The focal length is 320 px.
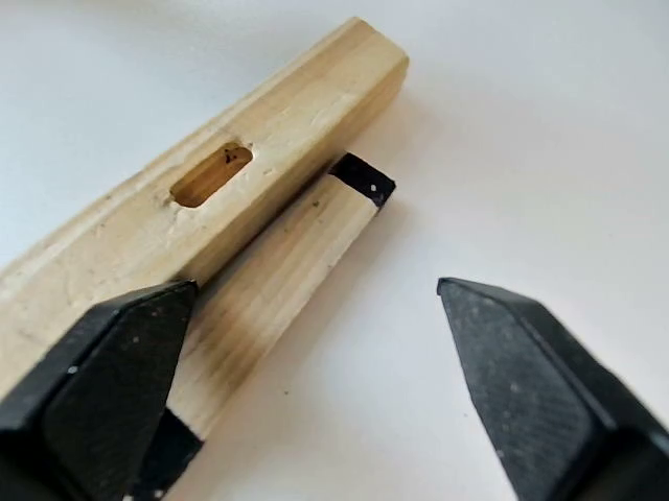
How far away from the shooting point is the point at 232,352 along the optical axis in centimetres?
9.4

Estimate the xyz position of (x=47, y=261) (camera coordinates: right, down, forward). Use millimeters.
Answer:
(-73, -2, 82)

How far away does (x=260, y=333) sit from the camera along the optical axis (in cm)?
9.7

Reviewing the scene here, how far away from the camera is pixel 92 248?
86mm

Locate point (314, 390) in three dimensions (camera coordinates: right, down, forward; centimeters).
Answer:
(-0.5, 4.1, 10.5)

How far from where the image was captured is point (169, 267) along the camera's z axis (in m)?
0.088

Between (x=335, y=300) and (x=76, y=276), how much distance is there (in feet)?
0.253

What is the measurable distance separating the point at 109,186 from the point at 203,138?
0.140ft

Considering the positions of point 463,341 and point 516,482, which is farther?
point 463,341

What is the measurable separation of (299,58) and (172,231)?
0.086m

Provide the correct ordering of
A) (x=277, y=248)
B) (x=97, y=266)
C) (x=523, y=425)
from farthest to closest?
(x=277, y=248)
(x=97, y=266)
(x=523, y=425)

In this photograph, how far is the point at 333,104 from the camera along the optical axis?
0.120 meters

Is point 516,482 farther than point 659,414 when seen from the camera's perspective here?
No

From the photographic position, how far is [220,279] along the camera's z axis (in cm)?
10.3

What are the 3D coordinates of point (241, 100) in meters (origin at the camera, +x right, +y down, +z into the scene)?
(-0.030, -0.059, 0.113)

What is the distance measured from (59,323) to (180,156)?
0.187 ft

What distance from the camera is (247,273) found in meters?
0.103

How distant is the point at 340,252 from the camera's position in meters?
0.113

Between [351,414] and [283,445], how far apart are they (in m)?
0.023

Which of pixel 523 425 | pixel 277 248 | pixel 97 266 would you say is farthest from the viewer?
pixel 277 248

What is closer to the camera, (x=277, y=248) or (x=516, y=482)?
(x=516, y=482)

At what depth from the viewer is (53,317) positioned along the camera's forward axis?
0.078 m

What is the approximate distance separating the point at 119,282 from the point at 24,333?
23mm
